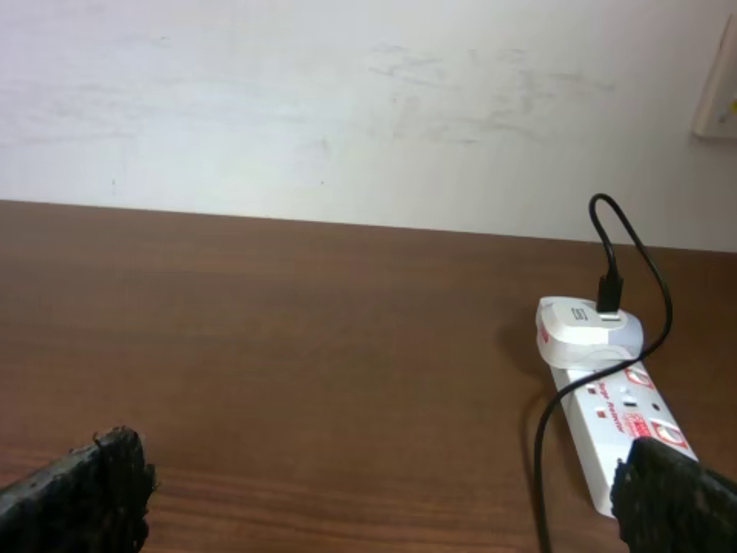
Looking at this photo, what's the depth of the strip at pixel column 624, row 423? I need it in centimeters.
30.5 cm
Looking at this photo, what's the depth of the point at column 708, row 512? I need it in centimeters.
6.8 cm
Looking at this photo, what's the depth of the point at column 707, row 452? I need it in centimeters.
31.9 cm
Looking at this photo, what's the depth of the point at column 232, row 49? I need it in centimeters.
54.7 cm
Looking at this photo, what's the depth of the point at column 266, row 135? I need it in centimeters.
58.9 cm
Looking at this photo, what's the depth of the point at column 11, row 435? I need it in centimeters.
31.9 cm
